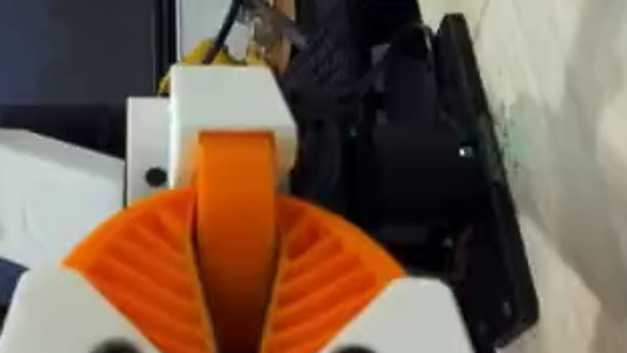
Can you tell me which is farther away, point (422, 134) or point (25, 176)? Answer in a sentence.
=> Between point (422, 134) and point (25, 176), the one lying at greater depth is point (422, 134).
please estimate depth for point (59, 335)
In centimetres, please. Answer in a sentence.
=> The range from the camera to point (59, 335) is 11.2 centimetres.
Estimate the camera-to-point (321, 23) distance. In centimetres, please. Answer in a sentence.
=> The distance from the camera to point (321, 23) is 88.1 centimetres.
